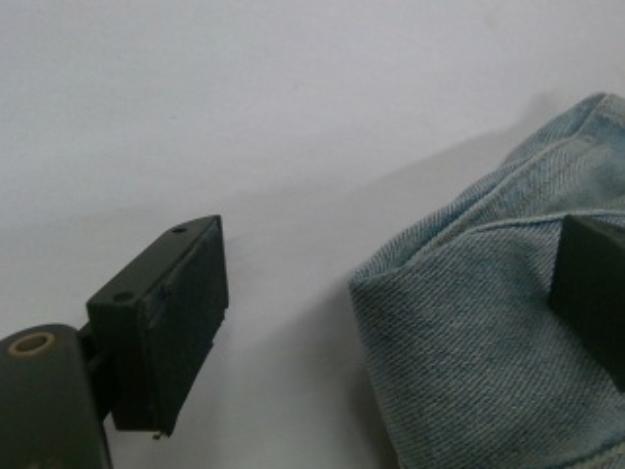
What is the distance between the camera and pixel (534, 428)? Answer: Close to 7.2 cm.
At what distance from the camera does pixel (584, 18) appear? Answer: It's about 20.8 cm away.
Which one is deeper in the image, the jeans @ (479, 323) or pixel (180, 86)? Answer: Pixel (180, 86).
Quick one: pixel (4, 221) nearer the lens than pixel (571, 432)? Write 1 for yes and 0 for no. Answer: 0
